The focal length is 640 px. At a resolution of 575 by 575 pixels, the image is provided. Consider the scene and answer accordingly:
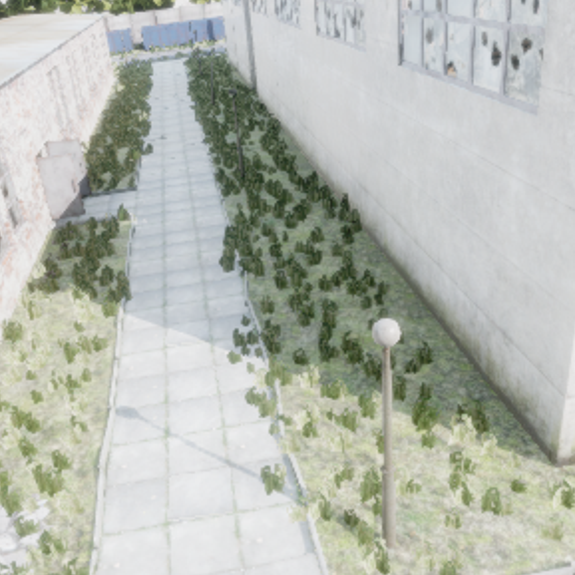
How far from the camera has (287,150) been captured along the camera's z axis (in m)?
27.3

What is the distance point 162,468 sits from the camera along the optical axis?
1030cm

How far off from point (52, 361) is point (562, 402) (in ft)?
32.6

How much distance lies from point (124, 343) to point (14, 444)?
11.6 ft

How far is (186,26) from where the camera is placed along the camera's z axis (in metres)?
69.5

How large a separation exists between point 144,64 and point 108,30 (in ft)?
70.7

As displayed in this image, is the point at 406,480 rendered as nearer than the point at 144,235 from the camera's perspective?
Yes

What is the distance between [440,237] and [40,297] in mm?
10106

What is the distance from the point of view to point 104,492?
32.5 ft

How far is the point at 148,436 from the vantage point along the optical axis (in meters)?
11.0

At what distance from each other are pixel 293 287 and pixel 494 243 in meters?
6.05

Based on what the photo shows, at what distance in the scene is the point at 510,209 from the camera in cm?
992

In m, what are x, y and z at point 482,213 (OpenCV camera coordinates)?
(3.20, -1.22, 10.88)

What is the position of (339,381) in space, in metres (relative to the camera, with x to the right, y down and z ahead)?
(0.89, 1.69, 11.54)

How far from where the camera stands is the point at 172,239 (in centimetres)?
1925

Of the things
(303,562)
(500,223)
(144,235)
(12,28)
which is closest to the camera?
(303,562)

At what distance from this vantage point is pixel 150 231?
2003cm

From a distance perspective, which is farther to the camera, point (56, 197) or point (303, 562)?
point (56, 197)

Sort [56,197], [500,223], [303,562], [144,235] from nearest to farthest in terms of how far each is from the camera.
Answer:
[303,562] < [500,223] < [144,235] < [56,197]

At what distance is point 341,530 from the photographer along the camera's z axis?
8.96 meters

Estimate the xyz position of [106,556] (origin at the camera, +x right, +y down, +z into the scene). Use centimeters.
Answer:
(-257, 379, 878)

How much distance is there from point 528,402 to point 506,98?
468cm

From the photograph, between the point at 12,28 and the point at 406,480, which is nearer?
the point at 406,480
